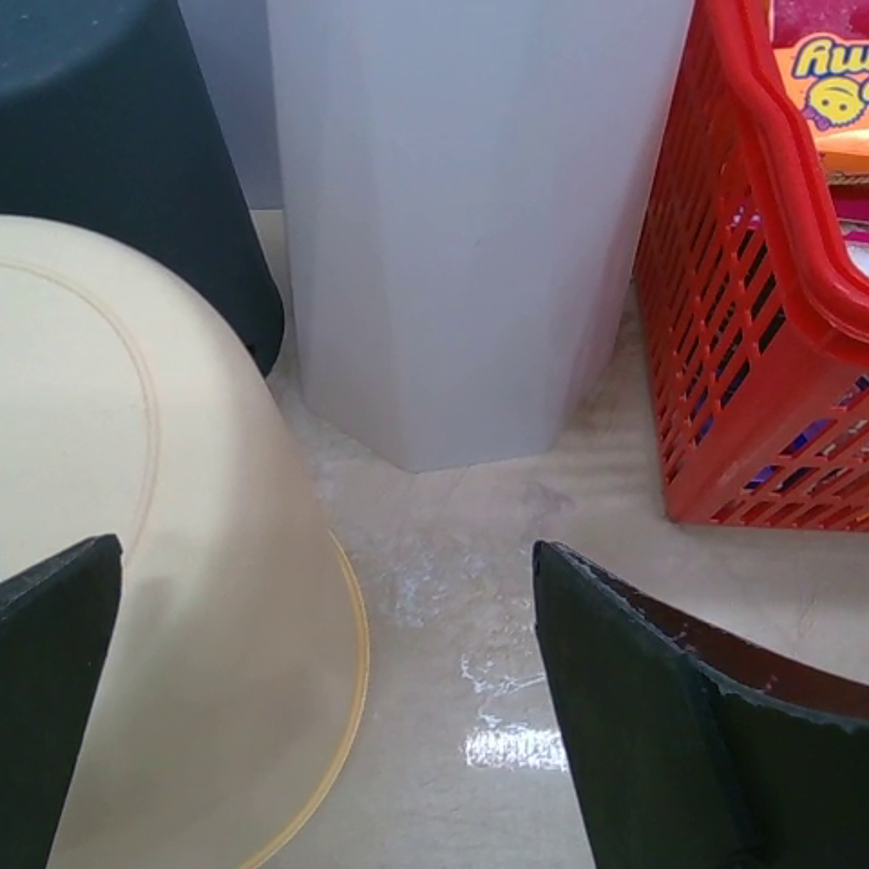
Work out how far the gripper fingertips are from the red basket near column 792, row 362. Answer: 0.194 metres
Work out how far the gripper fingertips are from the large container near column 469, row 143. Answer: 0.174 metres
